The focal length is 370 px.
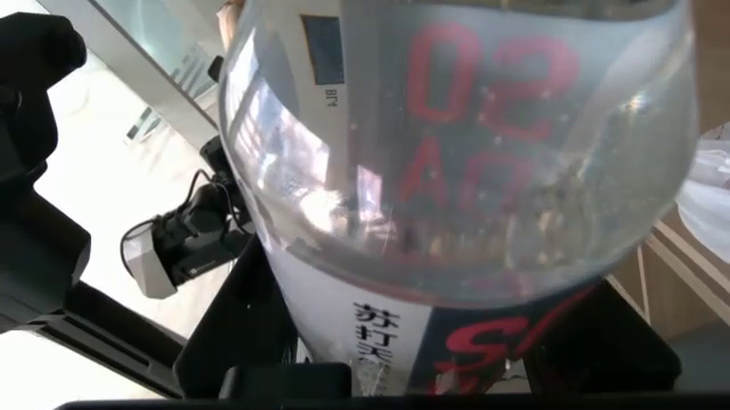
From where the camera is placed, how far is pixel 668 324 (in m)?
0.923

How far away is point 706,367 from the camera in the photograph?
893 millimetres
